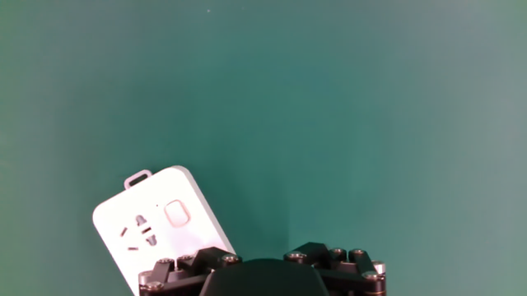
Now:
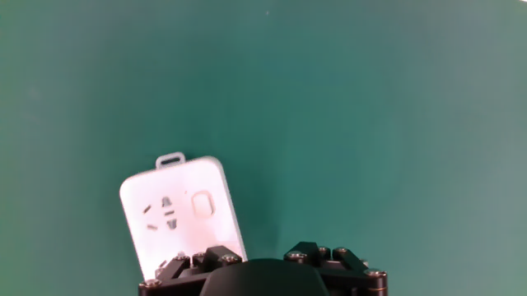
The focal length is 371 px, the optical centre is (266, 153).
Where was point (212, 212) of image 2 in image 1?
[189, 218]
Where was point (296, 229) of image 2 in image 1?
[278, 219]
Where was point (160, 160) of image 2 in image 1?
[128, 181]
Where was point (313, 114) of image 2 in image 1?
[269, 103]
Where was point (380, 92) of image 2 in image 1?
[328, 67]
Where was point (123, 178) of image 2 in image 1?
[94, 206]
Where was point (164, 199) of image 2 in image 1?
[138, 217]
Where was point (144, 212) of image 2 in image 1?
[121, 235]
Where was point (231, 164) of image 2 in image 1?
[200, 170]
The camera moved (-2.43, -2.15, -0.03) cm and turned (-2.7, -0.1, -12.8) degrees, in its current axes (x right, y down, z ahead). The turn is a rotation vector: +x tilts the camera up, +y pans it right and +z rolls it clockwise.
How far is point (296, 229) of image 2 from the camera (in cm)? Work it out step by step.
In image 1: (278, 219)
Lens distortion: small
Without the rotation = (278, 219) rotated by (2.7, 0.1, 12.8) degrees = (266, 202)
Shift in x = 266 − 296 = -30 px
Pixels from centre = 266 − 266 = 0 px
Depth = (focal length × move right − pixels from centre × move ahead) ÷ shift = (371 × (-2.43) − 0 × (-0.03)) ÷ (-30) = (-901.53 − 0) ÷ (-30) = -901.53 ÷ (-30) = 30.1 cm
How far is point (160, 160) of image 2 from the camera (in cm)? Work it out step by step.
In image 1: (128, 181)
Lens distortion: small
Without the rotation = (128, 181) rotated by (2.7, 0.1, 12.8) degrees = (128, 132)
Shift in x = 128 − 160 = -32 px
Pixels from centre = 128 − 266 = -138 px
Depth = (focal length × move right − pixels from centre × move ahead) ÷ shift = (371 × (-2.43) − (-138) × (-0.03)) ÷ (-32) = (-901.53 − 4.14) ÷ (-32) = -905.67 ÷ (-32) = 28.3 cm
